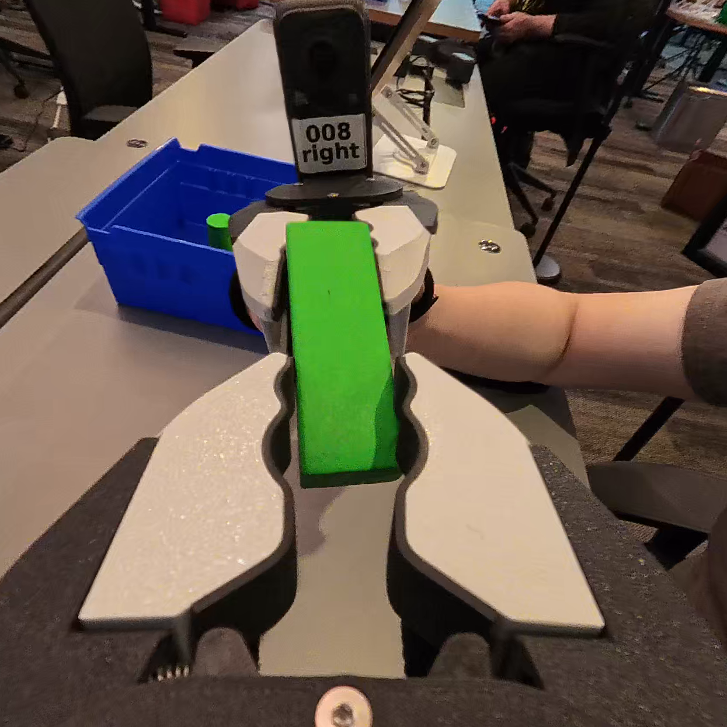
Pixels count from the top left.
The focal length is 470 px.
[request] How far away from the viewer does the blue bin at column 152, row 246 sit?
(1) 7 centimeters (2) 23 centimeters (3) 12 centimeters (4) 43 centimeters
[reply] (4) 43 centimeters
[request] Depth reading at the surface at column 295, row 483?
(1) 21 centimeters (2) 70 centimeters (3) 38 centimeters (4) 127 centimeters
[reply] (3) 38 centimeters
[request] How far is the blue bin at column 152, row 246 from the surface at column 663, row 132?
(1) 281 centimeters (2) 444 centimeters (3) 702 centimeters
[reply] (2) 444 centimeters
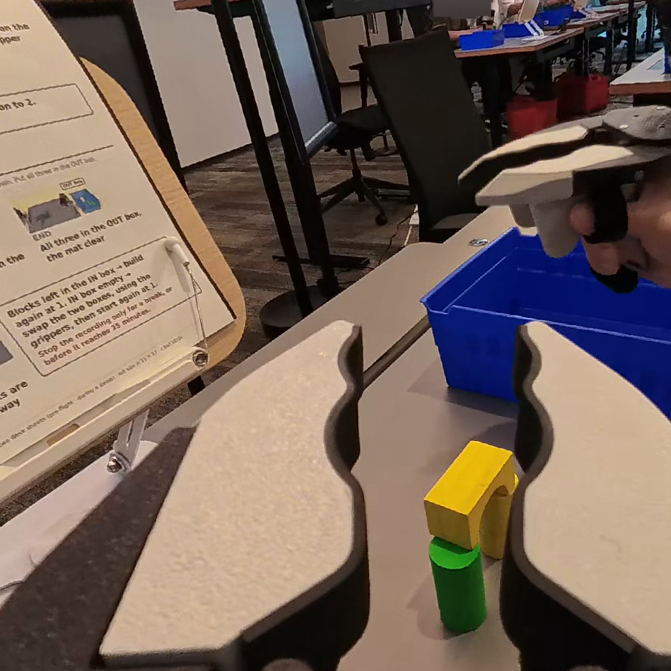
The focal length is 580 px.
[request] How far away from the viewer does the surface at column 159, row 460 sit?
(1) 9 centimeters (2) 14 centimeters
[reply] (1) 9 centimeters
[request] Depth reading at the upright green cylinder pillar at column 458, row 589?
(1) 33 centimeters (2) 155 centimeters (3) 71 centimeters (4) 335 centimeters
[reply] (1) 33 centimeters
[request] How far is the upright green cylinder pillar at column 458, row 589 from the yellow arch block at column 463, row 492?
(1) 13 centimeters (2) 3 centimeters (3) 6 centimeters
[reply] (3) 6 centimeters
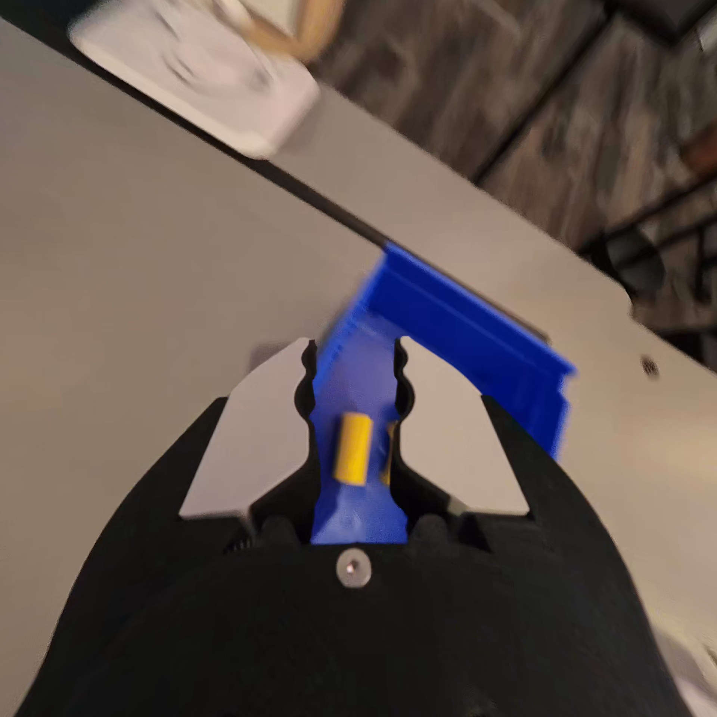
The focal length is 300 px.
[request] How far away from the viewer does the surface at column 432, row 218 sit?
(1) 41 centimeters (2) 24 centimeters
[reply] (1) 41 centimeters
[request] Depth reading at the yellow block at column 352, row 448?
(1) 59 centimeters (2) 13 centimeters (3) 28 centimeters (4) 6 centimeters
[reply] (3) 28 centimeters
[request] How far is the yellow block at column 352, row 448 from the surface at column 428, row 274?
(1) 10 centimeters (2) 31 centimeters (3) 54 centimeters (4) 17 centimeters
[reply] (4) 17 centimeters
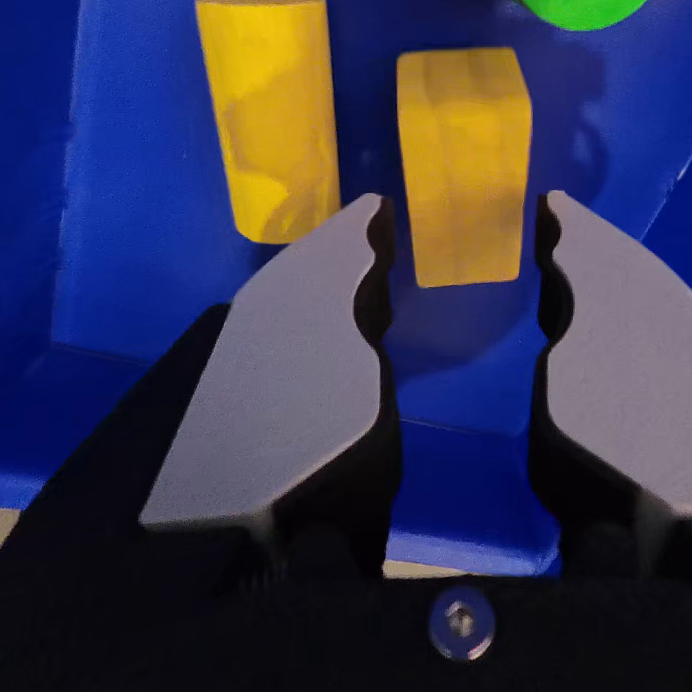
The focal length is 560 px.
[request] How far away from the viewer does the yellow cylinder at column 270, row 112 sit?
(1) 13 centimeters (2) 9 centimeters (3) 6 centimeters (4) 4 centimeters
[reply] (1) 13 centimeters
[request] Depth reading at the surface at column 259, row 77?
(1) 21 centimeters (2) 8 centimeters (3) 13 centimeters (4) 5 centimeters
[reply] (3) 13 centimeters
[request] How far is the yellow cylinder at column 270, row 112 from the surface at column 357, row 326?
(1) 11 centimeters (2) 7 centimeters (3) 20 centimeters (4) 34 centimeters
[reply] (2) 7 centimeters
